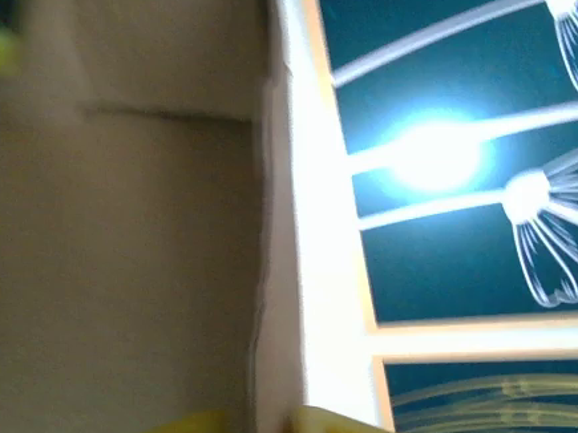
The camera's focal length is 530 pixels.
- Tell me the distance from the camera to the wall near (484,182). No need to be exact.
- 437 mm
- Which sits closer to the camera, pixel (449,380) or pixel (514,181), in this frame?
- pixel (514,181)
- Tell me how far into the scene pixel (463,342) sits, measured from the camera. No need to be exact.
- 500 mm
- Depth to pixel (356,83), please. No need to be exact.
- 425 mm
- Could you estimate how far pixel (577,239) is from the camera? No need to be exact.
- 441 mm
